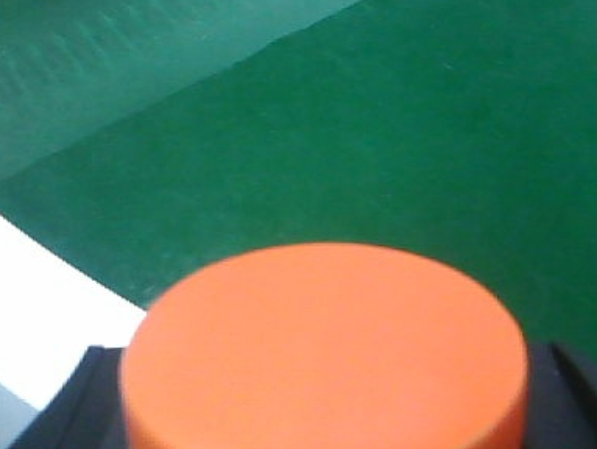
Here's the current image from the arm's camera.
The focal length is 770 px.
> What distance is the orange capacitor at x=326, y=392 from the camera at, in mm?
approximately 78 millimeters
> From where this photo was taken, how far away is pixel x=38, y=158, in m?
approximately 0.474 meters
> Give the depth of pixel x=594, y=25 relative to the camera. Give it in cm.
approximately 55.6 centimeters
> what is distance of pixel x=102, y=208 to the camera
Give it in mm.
approximately 445 millimeters
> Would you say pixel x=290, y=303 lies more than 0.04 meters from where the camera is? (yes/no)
yes
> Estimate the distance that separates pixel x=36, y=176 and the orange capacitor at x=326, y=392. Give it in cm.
approximately 41.7 centimeters
